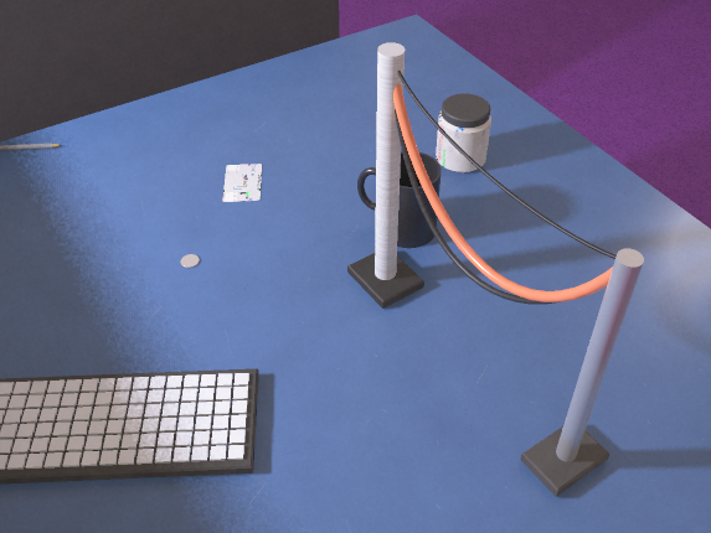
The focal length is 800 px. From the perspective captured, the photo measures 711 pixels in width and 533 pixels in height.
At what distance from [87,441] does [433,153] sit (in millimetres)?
664

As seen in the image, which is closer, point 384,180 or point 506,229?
point 384,180

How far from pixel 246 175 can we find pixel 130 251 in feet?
0.702

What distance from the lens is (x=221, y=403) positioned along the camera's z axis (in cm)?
88.8

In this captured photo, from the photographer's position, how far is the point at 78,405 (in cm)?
89.0

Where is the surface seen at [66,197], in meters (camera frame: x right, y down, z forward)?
(-0.421, -0.100, 1.165)

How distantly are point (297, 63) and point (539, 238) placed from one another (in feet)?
1.909

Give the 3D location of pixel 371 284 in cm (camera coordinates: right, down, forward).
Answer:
(2.1, 2.3, 101.7)

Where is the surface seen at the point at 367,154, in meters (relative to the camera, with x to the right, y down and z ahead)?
(0.019, -0.174, 1.233)

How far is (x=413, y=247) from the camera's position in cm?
108.4

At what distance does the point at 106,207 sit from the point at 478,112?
55.2 centimetres

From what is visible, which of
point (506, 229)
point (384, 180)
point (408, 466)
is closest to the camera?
point (408, 466)

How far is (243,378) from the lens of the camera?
911 mm

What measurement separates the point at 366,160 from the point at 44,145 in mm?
502

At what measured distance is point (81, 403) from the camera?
0.890 meters

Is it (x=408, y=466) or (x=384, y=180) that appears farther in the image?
(x=384, y=180)

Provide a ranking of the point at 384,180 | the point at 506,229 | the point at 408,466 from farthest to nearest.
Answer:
the point at 506,229 → the point at 384,180 → the point at 408,466

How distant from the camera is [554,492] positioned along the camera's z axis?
0.820 metres

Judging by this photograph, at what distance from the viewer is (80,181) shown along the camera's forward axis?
3.908 feet

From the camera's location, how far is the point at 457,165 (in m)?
1.184

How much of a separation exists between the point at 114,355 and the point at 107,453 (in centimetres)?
14.8

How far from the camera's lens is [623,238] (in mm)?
1095
